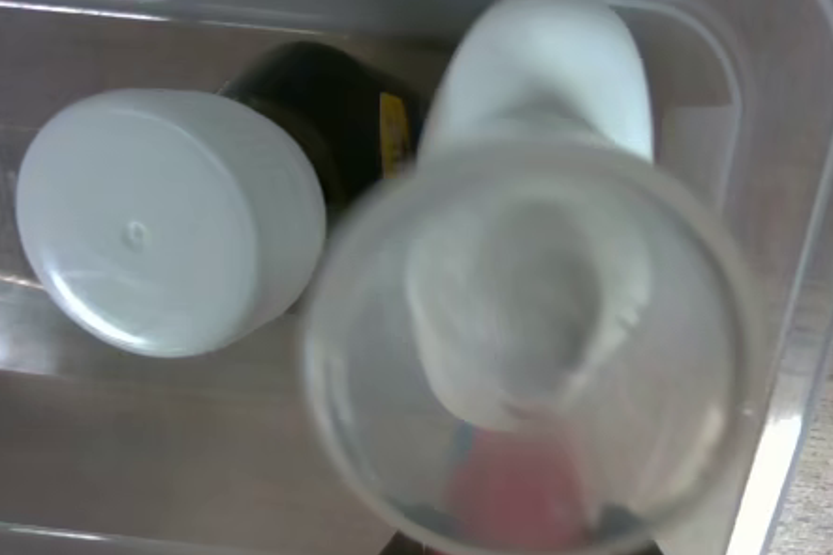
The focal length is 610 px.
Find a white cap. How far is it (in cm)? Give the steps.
Location: (170, 196)
Opposite edges: (171, 91), (171, 356)
Apparent span = 356 - 91 = 265 px
True span ≈ 2.9 cm
Distance = focal length · true span / apparent span = 610 · 2.9 / 265 = 6.7 cm
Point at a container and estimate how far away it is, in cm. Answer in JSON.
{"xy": [138, 535], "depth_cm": 22.8}
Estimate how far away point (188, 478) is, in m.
0.218
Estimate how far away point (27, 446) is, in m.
0.217
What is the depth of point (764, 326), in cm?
18.7
